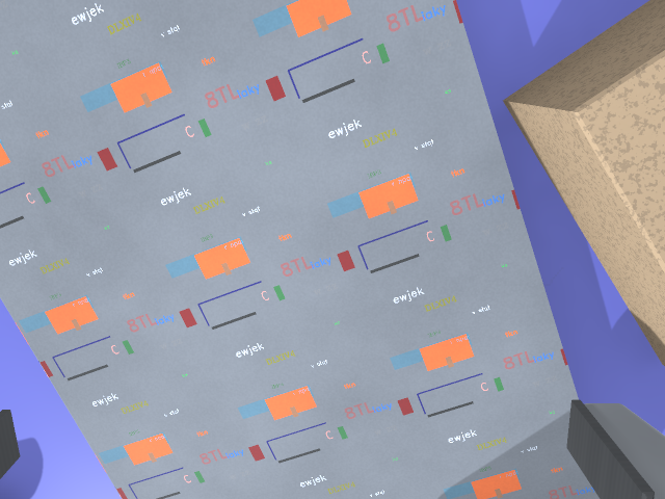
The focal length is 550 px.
How far is the book at (276, 252) from me, looking through this camera in centimeters?
17.5 cm
Depth to the point at (421, 141), please. Use centimeters.
16.2 cm
What's the z-distance of the point at (164, 488) from the camera in centimeters?
20.4 cm
Say the depth of the point at (573, 19). Use centimeters.
16.2 cm
I want to know how far the point at (496, 283) is from the camera. Use centimeters.
17.4 cm
How far does the camera sit from the point at (142, 358) in centimeters?
18.8 cm
camera to the point at (223, 312) distance pls
Use centimeters.
18.2 cm
the depth at the point at (209, 491) in centimeters?
20.4 cm
